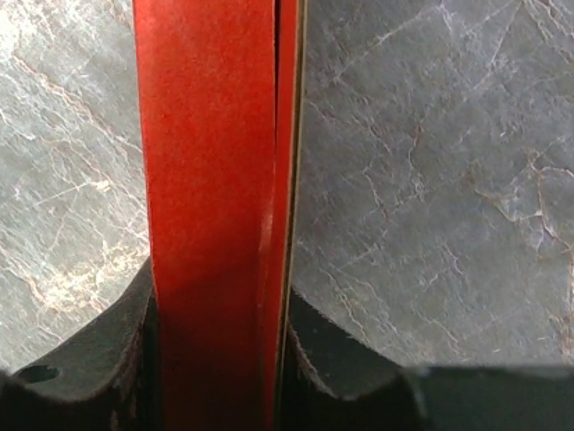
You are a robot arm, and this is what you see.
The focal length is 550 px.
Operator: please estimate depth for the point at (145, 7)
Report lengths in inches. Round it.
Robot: 3 in.
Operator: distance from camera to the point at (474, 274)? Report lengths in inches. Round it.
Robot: 8 in.
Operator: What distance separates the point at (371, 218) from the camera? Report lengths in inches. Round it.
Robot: 7 in.
